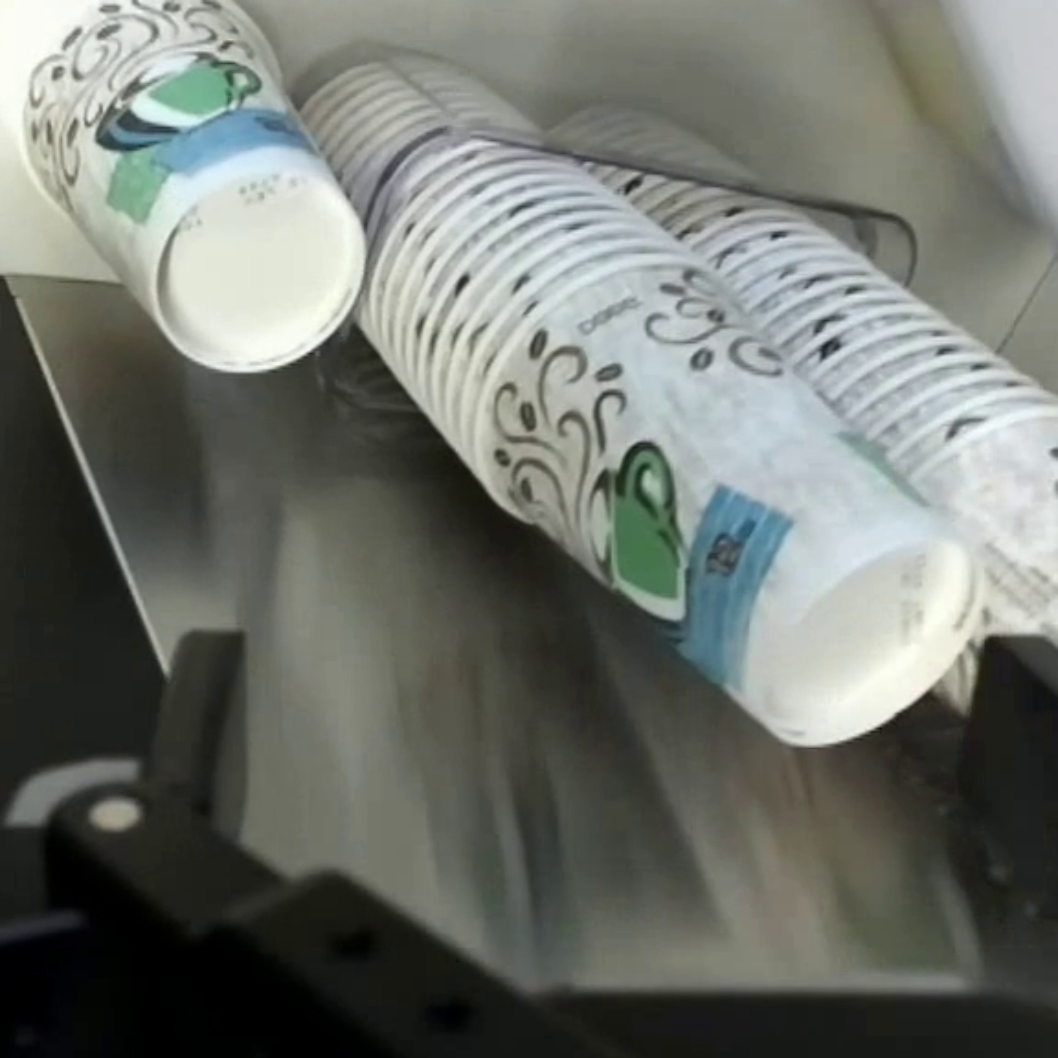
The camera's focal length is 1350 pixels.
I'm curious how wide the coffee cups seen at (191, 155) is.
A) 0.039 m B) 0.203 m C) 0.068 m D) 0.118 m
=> C)
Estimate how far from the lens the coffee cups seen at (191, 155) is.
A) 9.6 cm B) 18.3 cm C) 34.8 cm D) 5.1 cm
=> C)
